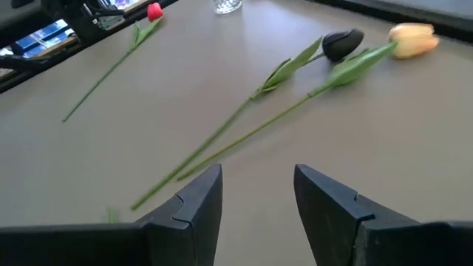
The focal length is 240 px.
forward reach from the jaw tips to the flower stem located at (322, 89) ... 16.9 centimetres
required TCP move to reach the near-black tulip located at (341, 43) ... right by 10.6 centimetres, then up by 5.6 centimetres, then forward by 20.5 centimetres
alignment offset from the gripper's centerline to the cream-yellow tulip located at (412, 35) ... right by 17.4 centimetres, then up by 6.4 centimetres
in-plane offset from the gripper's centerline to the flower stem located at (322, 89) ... right by 7.9 centimetres, then up by 0.9 centimetres
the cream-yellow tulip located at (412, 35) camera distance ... 25.6 centimetres
